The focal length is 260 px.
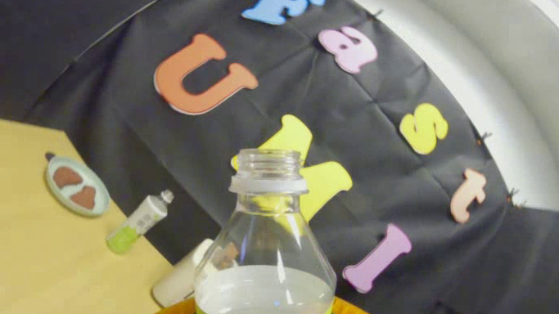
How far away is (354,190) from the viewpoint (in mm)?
899

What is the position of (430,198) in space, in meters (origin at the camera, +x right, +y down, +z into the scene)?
(0.610, 0.168, 0.928)

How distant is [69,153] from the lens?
26.50 inches

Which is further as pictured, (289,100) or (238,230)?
(289,100)

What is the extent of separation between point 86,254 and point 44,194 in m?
0.205

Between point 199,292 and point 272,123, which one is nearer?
point 199,292

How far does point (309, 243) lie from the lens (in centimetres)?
10.4

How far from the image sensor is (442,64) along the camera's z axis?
101.6 cm

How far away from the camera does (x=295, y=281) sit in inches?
3.51

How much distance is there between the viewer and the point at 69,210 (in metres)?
0.480

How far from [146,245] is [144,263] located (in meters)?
0.102

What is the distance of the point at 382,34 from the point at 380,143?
579mm

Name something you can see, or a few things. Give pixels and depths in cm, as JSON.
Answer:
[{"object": "round grey-green coaster", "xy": [77, 186], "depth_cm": 55.7}, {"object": "white cup", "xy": [178, 280], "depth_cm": 49.1}, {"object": "small green-and-white bottle", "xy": [137, 220], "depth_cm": 53.4}]

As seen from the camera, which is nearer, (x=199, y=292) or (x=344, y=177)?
(x=199, y=292)

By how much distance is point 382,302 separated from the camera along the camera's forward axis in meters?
0.852

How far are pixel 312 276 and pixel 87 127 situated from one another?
0.938m

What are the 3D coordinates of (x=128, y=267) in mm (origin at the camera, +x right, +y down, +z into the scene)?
(-376, 303, 519)

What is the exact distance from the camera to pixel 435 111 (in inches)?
38.58
